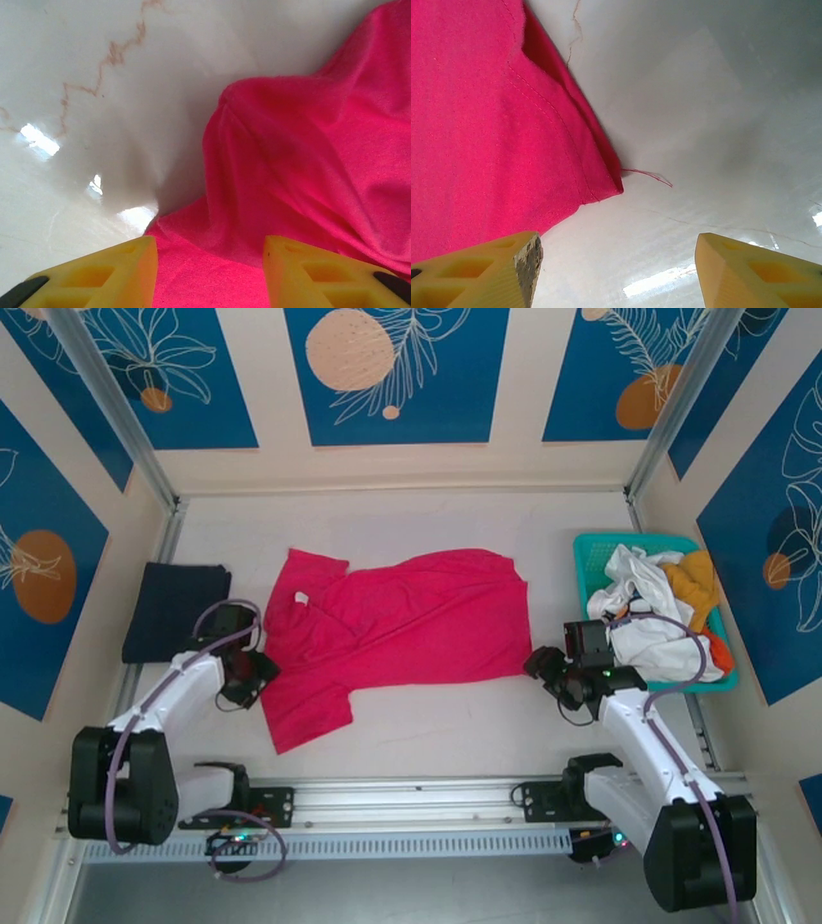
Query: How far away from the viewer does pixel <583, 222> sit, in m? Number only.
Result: 0.156
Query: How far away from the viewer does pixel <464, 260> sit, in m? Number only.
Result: 0.071
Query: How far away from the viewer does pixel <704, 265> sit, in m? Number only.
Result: 0.086
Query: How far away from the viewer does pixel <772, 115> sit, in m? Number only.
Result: 0.108
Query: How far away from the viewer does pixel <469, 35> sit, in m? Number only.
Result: 0.171
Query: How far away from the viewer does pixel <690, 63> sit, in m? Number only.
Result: 0.118
